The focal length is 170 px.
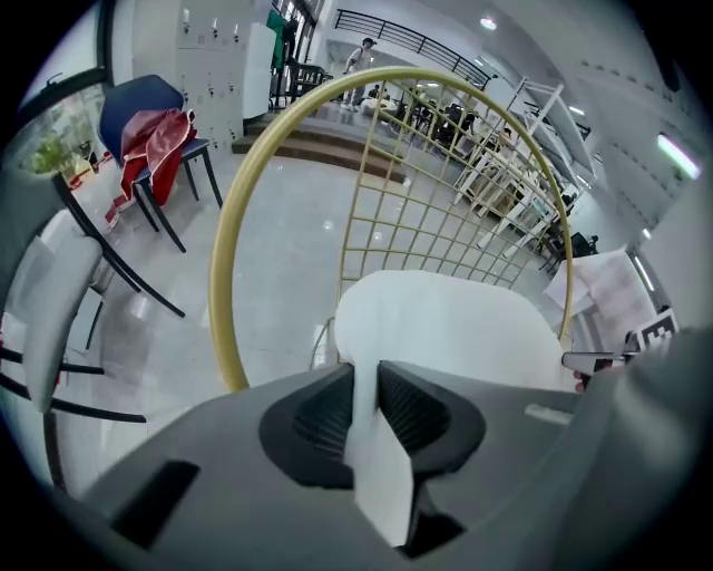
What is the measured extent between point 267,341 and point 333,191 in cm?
108.7

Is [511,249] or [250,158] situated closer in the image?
[250,158]

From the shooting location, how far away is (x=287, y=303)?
0.644 m

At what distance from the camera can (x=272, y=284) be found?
66.4cm

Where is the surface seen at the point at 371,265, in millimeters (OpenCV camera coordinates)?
(57, -94, 903)

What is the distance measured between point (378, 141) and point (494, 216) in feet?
6.601

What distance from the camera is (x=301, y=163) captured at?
4.201ft

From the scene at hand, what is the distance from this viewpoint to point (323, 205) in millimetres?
1031

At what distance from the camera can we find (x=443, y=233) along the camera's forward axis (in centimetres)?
129.7

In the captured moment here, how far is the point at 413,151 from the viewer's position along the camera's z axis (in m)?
1.781

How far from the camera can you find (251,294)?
0.614 meters

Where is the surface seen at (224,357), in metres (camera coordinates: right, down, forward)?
(-0.070, 0.038, 0.069)

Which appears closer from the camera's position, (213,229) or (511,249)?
(213,229)

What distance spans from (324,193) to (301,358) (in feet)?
3.496

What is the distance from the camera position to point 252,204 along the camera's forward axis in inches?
34.31

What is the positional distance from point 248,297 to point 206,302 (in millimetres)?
183

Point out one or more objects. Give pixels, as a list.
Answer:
- cushion [446, 325]

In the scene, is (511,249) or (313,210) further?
(511,249)
